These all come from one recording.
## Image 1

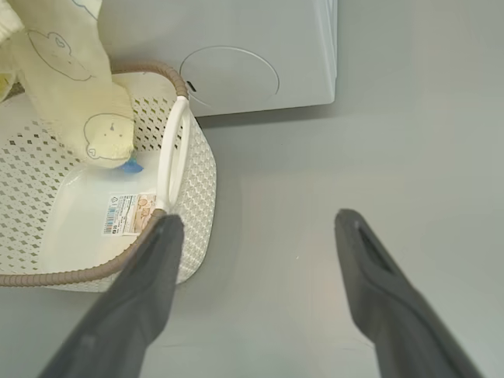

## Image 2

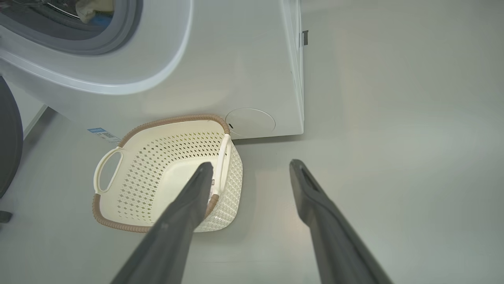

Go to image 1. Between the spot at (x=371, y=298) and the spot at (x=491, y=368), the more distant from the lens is the spot at (x=491, y=368).
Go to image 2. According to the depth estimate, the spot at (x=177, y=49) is 11.5 inches from the camera.
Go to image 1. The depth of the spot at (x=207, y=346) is 15.6 inches.
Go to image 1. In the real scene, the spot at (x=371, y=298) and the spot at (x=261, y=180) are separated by 14.7 inches, point to point.
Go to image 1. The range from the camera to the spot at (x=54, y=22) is 13.0 inches.
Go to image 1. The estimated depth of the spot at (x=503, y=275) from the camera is 13.4 inches.
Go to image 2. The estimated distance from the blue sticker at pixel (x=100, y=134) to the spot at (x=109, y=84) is 9.6 inches.
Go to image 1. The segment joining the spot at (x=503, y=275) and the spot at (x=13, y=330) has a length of 21.4 inches.
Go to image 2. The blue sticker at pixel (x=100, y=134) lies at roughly 21.7 inches from the camera.
